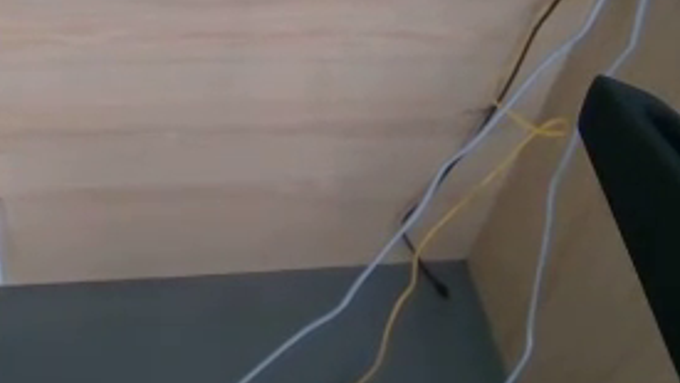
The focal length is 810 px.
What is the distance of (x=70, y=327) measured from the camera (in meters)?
1.083

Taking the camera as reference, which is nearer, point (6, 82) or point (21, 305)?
point (6, 82)

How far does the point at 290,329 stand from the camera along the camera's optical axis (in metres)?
1.152

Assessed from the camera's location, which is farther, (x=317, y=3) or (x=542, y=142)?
(x=542, y=142)

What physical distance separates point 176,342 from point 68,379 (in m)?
0.151

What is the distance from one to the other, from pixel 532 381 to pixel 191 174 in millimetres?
535

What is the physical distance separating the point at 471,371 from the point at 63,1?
0.758 m

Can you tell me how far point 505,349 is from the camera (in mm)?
1206

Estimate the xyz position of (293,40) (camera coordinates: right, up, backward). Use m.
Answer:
(-0.054, 0.162, -0.884)

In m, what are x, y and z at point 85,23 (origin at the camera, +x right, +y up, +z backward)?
(-0.259, 0.168, -0.793)

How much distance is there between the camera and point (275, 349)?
113.3 cm

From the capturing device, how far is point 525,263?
44.98 inches

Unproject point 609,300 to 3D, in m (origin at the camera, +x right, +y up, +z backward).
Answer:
(0.298, -0.123, -0.991)

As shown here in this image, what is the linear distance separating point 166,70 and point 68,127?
139 millimetres

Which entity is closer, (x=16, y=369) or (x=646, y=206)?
(x=646, y=206)

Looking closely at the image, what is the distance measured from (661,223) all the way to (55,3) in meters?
0.745

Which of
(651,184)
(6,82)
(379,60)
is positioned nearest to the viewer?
(651,184)

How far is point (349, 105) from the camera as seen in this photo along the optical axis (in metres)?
0.986

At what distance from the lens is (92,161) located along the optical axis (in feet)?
3.142

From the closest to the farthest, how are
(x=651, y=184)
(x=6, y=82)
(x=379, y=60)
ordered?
1. (x=651, y=184)
2. (x=6, y=82)
3. (x=379, y=60)

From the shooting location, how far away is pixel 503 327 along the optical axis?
1211mm

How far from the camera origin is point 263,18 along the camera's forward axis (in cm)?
84.8

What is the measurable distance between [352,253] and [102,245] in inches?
14.58
